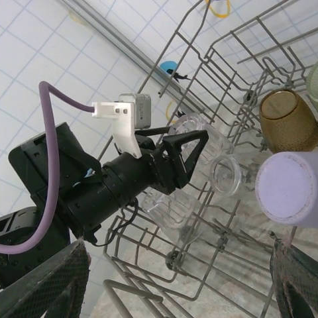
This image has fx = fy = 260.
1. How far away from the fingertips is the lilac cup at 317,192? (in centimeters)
The fingertips are 14.4 cm from the lilac cup at 317,192.
